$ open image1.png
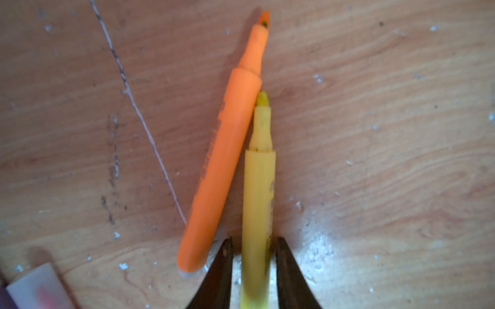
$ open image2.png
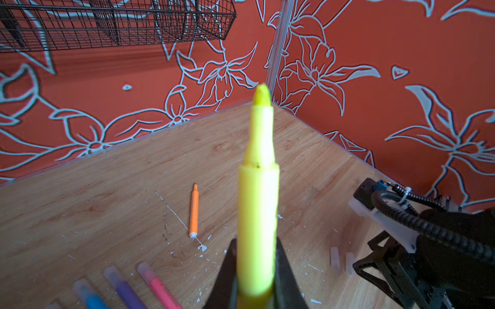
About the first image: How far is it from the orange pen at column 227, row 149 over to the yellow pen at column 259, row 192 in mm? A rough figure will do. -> 23 mm
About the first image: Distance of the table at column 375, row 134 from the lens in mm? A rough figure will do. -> 89 mm
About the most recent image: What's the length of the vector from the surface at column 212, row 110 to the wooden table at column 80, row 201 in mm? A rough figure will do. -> 460 mm
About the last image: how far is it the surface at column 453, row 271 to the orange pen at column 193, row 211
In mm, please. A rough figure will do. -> 375 mm
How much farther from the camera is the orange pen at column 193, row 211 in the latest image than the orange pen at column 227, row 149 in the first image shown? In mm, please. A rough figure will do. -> 295 mm
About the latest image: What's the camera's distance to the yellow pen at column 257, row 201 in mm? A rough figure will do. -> 58 mm
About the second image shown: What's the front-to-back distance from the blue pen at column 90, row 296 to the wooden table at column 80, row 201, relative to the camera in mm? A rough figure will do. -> 105 mm
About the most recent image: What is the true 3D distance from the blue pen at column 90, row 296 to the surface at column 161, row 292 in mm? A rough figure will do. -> 102 mm
